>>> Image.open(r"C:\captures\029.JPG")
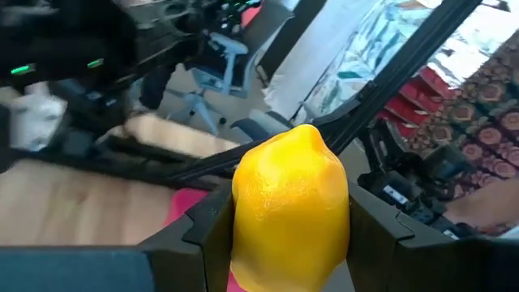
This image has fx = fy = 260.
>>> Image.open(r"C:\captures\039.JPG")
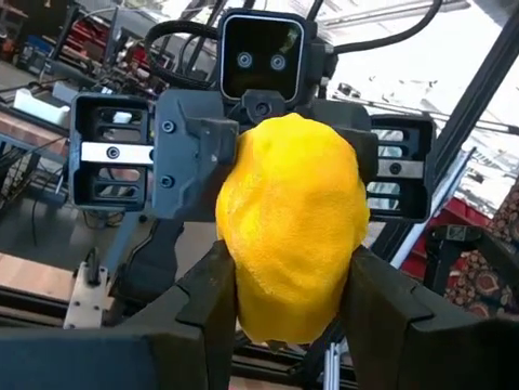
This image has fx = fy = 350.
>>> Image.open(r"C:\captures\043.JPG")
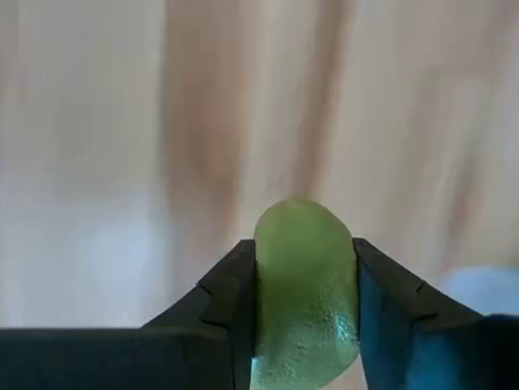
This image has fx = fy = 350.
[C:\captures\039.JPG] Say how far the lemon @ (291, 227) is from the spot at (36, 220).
Close to 2513 mm.
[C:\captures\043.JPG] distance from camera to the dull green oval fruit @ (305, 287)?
84 mm from the camera.
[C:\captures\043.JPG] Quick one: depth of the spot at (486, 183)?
Around 202 mm.
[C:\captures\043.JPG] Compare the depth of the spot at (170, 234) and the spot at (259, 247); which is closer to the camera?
the spot at (259, 247)
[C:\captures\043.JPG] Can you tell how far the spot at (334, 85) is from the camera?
Approximately 171 mm.
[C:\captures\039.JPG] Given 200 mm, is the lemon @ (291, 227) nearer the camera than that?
yes
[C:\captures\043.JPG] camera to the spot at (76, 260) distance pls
It's about 165 mm away.
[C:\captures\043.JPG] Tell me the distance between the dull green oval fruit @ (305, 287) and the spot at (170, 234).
103 mm
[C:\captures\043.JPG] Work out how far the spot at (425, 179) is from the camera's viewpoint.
Approximately 193 mm.
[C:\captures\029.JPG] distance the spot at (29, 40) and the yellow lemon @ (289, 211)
The distance is about 229 mm.
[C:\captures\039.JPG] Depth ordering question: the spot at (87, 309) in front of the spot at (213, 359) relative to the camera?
no
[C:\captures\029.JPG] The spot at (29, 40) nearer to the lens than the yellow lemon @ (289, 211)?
no
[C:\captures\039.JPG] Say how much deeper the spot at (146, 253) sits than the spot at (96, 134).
About 333 mm further away.
